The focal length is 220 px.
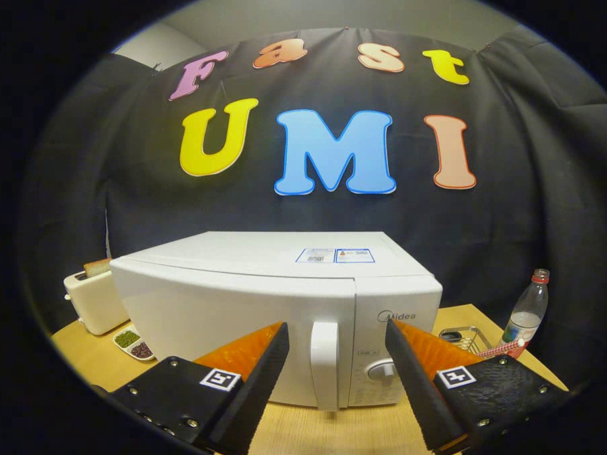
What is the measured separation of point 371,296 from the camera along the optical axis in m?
0.14

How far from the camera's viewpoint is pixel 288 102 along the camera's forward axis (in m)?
0.61

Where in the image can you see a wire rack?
(466, 336)

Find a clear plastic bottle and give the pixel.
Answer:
(527, 313)

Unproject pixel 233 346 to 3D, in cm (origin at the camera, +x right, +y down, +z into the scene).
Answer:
(-4.4, 7.8, 10.7)

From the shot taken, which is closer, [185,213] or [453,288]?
[453,288]

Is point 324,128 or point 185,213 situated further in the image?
point 185,213

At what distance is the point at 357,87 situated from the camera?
22.43 inches

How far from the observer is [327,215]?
24.41 inches

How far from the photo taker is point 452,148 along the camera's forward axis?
0.53 meters

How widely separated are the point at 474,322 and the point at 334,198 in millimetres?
522

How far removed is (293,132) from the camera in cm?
60.8

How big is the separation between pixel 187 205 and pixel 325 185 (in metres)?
0.46

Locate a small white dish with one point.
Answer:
(132, 343)

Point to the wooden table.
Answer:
(333, 437)

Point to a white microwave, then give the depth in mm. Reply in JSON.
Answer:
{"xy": [253, 303], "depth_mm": 154}

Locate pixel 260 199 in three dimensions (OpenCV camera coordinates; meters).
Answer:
(-0.129, -0.095, 0.642)

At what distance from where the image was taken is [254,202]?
64.5cm

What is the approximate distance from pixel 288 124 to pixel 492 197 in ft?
2.28

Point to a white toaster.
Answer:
(96, 300)

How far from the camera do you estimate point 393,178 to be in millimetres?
580

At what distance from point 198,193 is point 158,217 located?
20.4 centimetres
